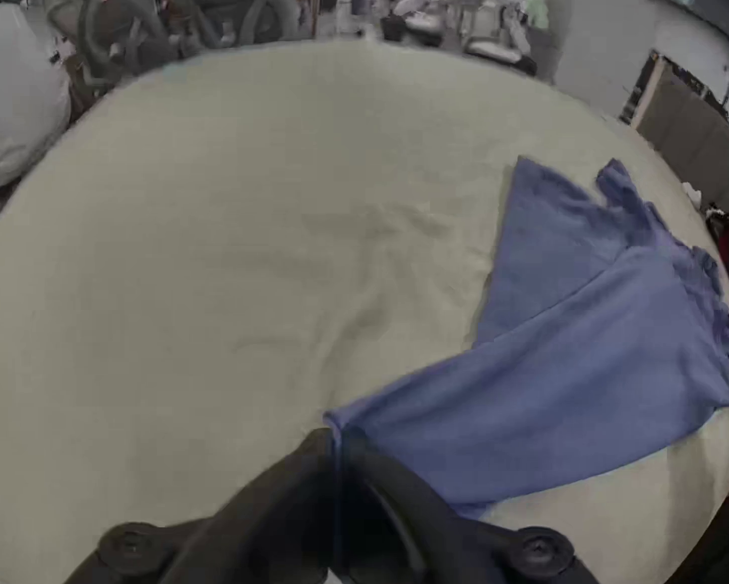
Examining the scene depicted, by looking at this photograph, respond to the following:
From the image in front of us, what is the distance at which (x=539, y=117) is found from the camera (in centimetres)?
42.8

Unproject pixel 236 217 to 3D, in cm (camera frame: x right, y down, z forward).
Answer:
(-10.6, -6.4, 21.9)

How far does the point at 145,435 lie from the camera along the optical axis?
0.411 ft

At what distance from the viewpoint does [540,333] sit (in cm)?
17.3

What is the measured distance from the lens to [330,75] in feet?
1.395

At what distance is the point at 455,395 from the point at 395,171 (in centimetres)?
21.0

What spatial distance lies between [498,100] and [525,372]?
1.721 feet

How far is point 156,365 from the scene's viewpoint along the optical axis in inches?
5.88

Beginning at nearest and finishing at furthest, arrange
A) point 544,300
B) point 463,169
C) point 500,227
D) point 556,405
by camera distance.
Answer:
point 556,405 → point 544,300 → point 500,227 → point 463,169

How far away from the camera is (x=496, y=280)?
20.4 cm

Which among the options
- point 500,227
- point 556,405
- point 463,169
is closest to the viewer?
point 556,405

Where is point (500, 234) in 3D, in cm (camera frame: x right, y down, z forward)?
(11.9, -5.1, 23.1)

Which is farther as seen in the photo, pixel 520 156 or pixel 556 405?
pixel 520 156

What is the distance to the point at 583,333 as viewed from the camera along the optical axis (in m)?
0.175

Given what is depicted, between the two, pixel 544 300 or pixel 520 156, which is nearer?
pixel 544 300

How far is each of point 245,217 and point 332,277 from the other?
0.095 meters

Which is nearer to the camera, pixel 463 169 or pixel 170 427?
pixel 170 427

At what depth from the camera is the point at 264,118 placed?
12.60 inches

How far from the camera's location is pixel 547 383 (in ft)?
0.521

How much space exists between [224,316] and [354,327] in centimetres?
8.5

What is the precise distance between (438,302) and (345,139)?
21.4 cm

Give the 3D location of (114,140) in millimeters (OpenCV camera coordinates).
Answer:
(-423, -278, 323)

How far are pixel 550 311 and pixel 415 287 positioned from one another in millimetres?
102
